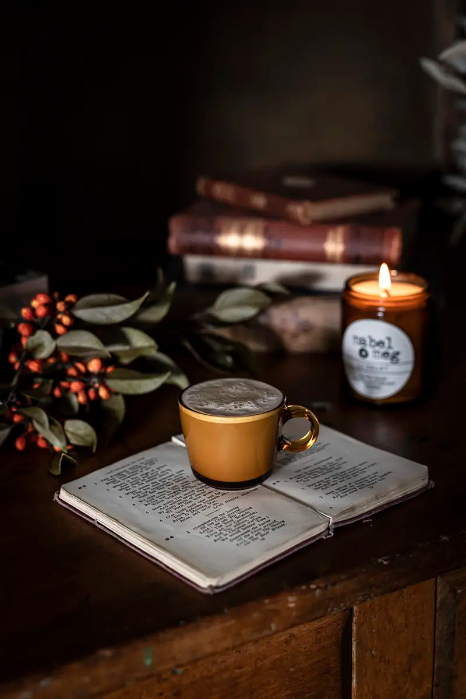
Q: In terms of depth, which comes first from the camera: the open book at (239, 517) or the stack of book at (292, 244)?
A: The open book
Q: depth from camera for the brown book at (290, 237)
A: Roughly 1.225 m
Q: How far does the camera sit from the gold mug?
A: Roughly 0.922 m
